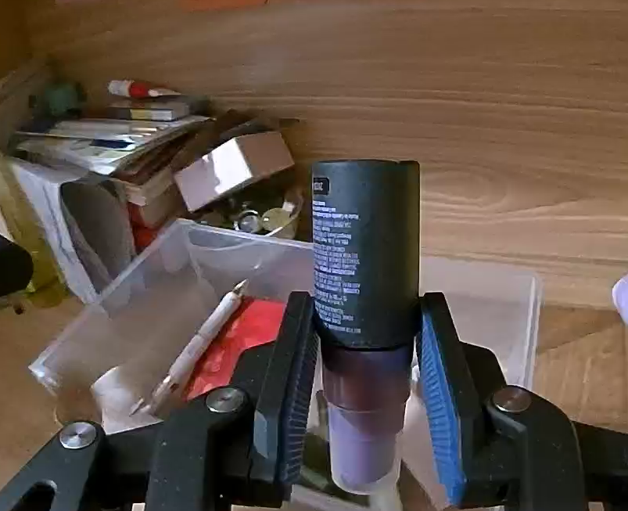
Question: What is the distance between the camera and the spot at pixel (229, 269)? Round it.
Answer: About 36 cm from the camera.

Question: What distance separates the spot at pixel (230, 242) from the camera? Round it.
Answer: The spot at pixel (230, 242) sits about 34 cm away.

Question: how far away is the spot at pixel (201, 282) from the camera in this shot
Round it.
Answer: Looks like 38 cm.

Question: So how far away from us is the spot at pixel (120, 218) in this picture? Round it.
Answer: Maybe 38 cm.

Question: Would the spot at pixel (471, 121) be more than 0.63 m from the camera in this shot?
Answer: no

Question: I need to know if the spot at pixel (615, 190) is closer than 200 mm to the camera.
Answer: no

